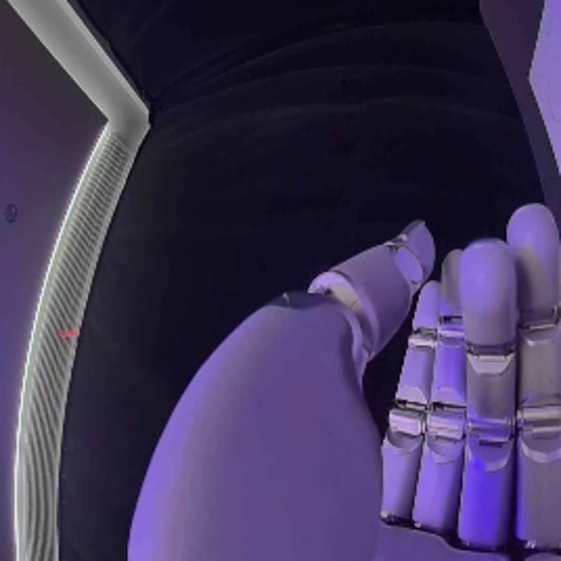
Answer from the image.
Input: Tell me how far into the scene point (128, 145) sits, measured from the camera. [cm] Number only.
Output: 153
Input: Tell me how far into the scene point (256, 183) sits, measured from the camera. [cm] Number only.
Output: 85
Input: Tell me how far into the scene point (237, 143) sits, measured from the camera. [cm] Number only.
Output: 98
